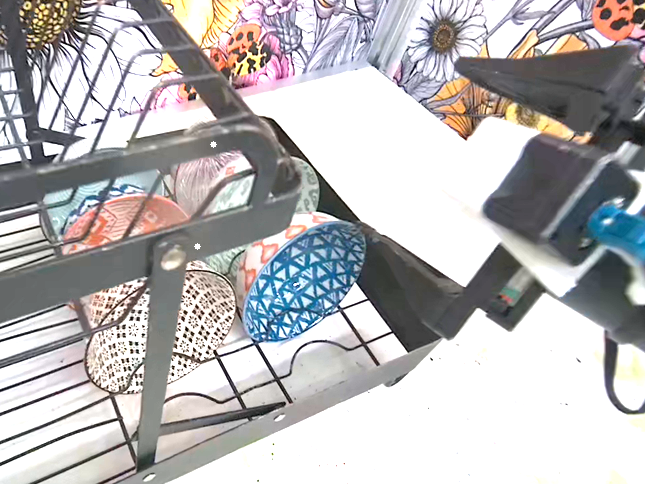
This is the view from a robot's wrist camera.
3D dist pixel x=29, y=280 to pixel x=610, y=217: 183 millimeters
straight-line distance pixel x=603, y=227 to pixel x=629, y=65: 95 millimeters
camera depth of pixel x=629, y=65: 243 millimeters
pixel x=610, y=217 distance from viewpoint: 182 millimeters
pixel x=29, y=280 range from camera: 106 millimeters
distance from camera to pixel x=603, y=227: 182 millimeters
